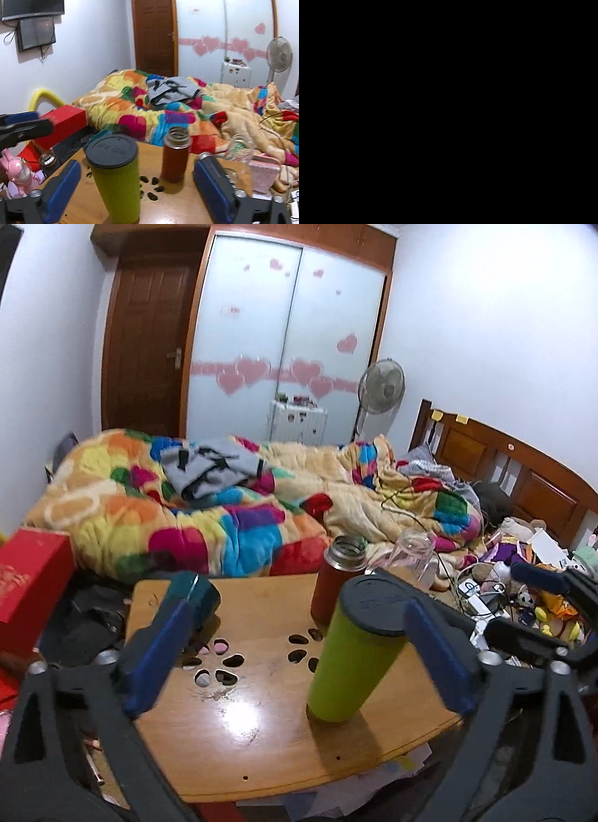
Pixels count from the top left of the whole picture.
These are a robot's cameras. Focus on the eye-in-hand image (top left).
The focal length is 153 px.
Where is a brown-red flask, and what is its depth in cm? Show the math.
Location: (176, 157)
Opposite edges: (162, 153), (188, 156)
Size in pixels = sqrt((188 - 162)**2 + (156 - 153)**2) = 26 px
Actual size ~ 5.5 cm
Distance from the camera = focal length * actual size / size in pixels = 153 * 5.5 / 26 = 32.4 cm
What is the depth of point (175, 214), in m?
0.261
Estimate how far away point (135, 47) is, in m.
2.806
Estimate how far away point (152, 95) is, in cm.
90.6
